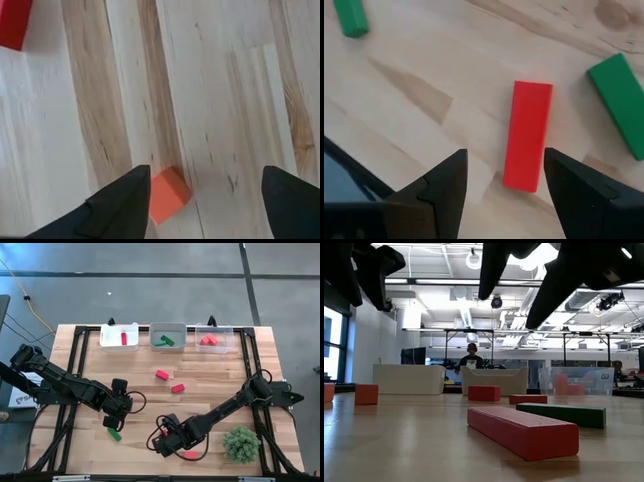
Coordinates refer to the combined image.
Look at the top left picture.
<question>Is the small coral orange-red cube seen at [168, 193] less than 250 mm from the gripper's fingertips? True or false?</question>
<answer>True</answer>
